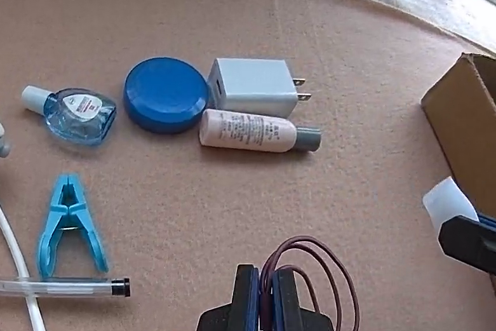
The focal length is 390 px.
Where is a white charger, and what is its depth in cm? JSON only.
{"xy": [242, 84], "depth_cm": 22.2}
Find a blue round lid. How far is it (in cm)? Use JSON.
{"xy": [165, 92], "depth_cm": 21.2}
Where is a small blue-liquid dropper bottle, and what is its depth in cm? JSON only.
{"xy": [77, 115], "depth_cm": 18.1}
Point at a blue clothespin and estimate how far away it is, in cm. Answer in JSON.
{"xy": [70, 210], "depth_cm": 16.2}
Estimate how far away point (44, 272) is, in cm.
14.5
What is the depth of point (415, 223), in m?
0.248
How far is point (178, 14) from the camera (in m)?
0.263
